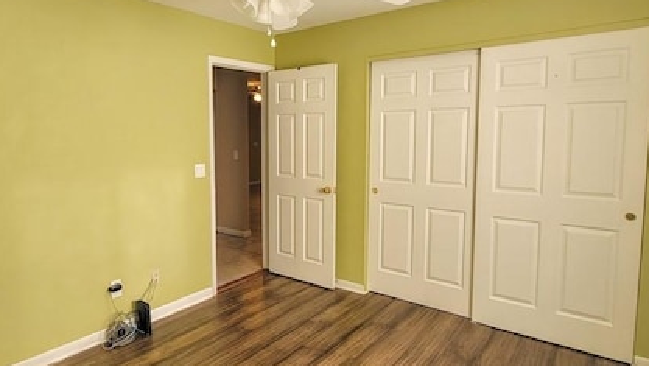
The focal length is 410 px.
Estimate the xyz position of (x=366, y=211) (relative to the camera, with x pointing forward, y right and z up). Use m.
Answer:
(3.77, 0.34, -0.24)

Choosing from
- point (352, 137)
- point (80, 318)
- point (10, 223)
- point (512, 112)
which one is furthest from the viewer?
point (352, 137)

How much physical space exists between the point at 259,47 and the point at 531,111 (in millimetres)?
2358

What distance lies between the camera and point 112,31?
262cm

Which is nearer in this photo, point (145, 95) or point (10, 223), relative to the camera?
point (10, 223)

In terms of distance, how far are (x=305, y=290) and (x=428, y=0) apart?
8.60ft

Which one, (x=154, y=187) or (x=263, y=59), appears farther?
(x=263, y=59)

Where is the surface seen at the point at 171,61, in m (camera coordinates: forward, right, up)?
(3.06, -1.21, 0.96)

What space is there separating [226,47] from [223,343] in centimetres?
242

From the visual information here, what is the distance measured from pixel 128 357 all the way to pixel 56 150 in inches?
55.5

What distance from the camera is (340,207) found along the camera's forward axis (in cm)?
388

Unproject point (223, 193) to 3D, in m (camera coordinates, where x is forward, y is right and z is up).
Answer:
(5.74, -1.47, -0.15)

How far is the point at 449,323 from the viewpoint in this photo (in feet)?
10.9

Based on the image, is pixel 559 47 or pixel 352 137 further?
pixel 352 137

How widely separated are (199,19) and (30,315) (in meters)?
2.47

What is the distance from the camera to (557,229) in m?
3.01

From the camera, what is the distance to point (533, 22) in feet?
9.58

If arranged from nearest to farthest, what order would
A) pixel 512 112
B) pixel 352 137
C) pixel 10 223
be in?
pixel 10 223, pixel 512 112, pixel 352 137

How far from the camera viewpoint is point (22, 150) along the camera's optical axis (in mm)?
2204

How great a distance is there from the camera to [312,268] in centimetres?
399

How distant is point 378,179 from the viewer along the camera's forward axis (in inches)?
145

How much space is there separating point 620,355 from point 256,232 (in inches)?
161

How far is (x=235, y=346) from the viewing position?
279 centimetres
